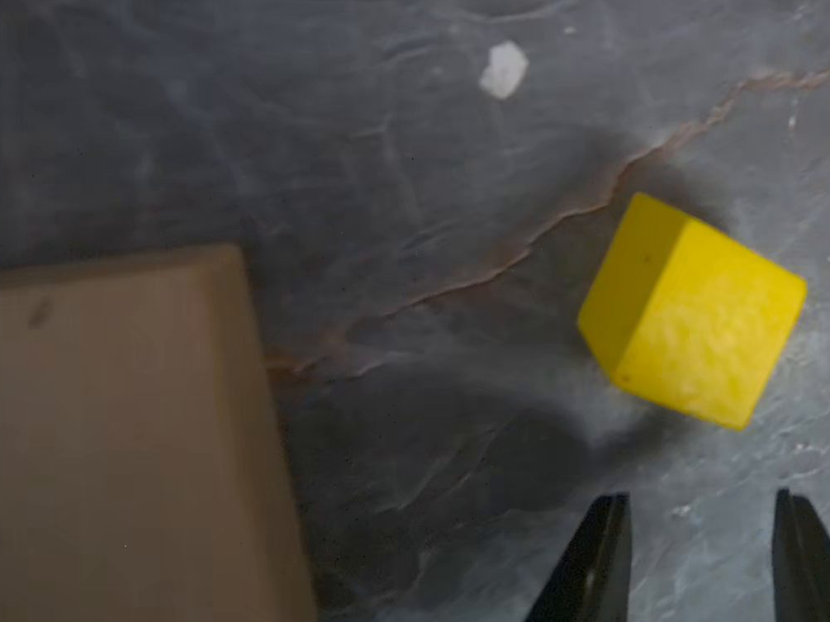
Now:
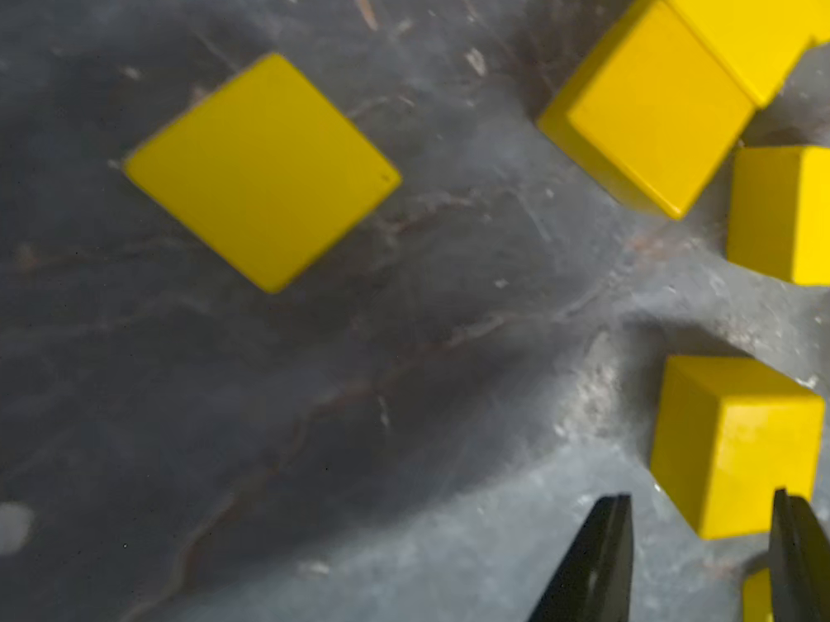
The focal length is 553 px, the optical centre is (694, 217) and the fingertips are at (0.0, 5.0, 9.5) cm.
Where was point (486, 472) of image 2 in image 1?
out of view
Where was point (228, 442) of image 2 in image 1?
[680, 78]
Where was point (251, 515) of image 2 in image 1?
[672, 162]
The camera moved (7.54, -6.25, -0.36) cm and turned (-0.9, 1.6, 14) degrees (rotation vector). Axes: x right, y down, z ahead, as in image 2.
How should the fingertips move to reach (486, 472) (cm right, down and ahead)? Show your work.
Match in image 1: out of view, so can't triangulate
Depth ≈ 12.3 cm
Right of the camera ≈ -4.6 cm
Down from the camera ≈ 5.3 cm
From the fingertips = (right, down, depth) - fingertips = (-4.6, 5.3, 12.3) - (0.0, 5.0, 9.5) = (-4.6, 0.3, 2.8) cm
Between the fingers? no
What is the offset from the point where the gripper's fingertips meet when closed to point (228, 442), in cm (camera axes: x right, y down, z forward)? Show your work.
Match in image 1: (680, 78)
Lens distortion: small
With the camera's turn undone = (680, 78) rotated by (0.9, -1.6, -14) degrees = (630, 78)
Disparity in x = 630 - 228 = 402 px
Pixels from centre = 630 - 694 = -64 px
Depth = (focal length · move right - pixels from centre · move ahead) / disparity = (553 · 7.54 - (-64) · (-0.36)) / 402 = (4169.62 - 23.04) / 402 = 4146.58 / 402 = 10.3 cm
Right of the camera ≈ -8.7 cm
Down from the camera ≈ 3.9 cm
From the fingertips = (right, down, depth) - fingertips = (-8.7, 3.9, 10.3) - (0.0, 5.0, 9.5) = (-8.7, -1.1, 0.8) cm
Between the fingers? no
